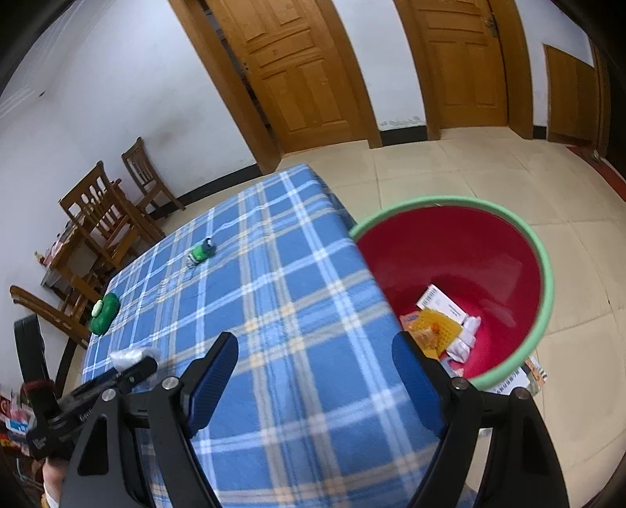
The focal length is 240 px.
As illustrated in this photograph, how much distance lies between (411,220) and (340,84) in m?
1.674

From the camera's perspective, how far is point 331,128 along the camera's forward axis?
169.9 cm

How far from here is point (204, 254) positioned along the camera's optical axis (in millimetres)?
314

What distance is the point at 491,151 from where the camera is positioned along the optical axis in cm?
112.1

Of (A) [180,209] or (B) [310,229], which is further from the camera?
(A) [180,209]

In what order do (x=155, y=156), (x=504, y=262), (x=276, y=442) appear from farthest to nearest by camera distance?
(x=155, y=156) > (x=504, y=262) > (x=276, y=442)

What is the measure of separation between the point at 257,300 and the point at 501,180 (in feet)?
4.574

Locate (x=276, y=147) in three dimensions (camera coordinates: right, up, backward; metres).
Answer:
(-0.333, 1.098, -1.899)

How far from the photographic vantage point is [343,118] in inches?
62.64

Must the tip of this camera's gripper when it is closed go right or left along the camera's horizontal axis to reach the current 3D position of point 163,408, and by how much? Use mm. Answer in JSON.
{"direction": "left", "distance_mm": 49}

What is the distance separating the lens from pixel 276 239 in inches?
11.22

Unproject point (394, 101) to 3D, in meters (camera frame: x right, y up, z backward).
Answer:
(0.541, 1.134, -1.241)

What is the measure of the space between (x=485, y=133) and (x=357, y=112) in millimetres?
1047

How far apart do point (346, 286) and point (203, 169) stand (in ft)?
7.057

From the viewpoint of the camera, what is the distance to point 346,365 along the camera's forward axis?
16.1cm

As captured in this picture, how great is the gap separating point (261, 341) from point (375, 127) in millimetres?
1689

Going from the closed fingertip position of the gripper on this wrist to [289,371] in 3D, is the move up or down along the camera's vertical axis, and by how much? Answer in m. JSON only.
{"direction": "down", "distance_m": 0.040}

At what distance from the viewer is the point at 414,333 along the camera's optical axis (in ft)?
1.121

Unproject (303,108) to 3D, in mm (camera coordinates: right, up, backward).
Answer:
(-87, 1317, -1608)

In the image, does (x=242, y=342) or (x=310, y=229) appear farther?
(x=310, y=229)

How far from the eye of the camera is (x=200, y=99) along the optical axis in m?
1.318

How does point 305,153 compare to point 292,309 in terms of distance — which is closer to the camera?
point 292,309

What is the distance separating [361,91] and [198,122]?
1260 millimetres

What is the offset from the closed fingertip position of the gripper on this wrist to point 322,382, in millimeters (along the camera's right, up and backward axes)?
(5, -43, -30)

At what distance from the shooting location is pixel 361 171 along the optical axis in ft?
4.556

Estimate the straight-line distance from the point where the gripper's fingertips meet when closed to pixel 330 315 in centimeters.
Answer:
6.5

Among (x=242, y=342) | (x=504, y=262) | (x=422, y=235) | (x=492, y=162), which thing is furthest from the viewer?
(x=492, y=162)
